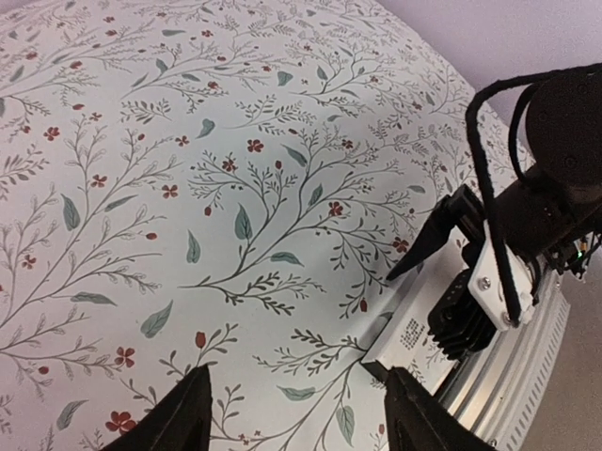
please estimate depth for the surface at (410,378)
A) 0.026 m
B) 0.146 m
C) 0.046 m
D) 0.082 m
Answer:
D)
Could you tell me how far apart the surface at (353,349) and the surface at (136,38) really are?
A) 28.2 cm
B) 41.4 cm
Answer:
B)
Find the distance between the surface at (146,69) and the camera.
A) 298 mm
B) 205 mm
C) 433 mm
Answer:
A)
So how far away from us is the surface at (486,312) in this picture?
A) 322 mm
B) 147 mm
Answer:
B)
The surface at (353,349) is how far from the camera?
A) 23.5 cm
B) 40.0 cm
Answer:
A)
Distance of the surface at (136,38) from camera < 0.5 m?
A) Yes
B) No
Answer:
A)
